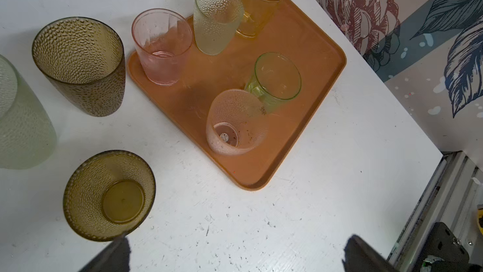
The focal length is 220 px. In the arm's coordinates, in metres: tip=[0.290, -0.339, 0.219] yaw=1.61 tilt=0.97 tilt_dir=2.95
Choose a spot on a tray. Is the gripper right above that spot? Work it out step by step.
Tray: at (289, 135)
Going straight down, the gripper lands at: (180, 242)
Offset right in the image ≈ 0.164 m
Offset up in the image ≈ 0.148 m
Image right, in the arm's axes = (cos(yaw), sin(yaw)) = (cos(1.61), sin(1.61)) = (-0.039, 0.999)
Image up, in the arm's axes = (-sin(yaw), cos(yaw)) = (-0.999, -0.039)
Move = offset right × image right + offset up × image up = 0.164 × (-0.039, 0.999) + 0.148 × (-0.999, -0.039) = (-0.154, 0.158) m
Target = tip + move = (0.290, -0.339) + (-0.154, 0.158) = (0.136, -0.181) m
Distance to move = √((-0.154)² + 0.158²) = 0.221 m
Lined up (within 0.02 m)? 0.221 ≥ 0.02, so no
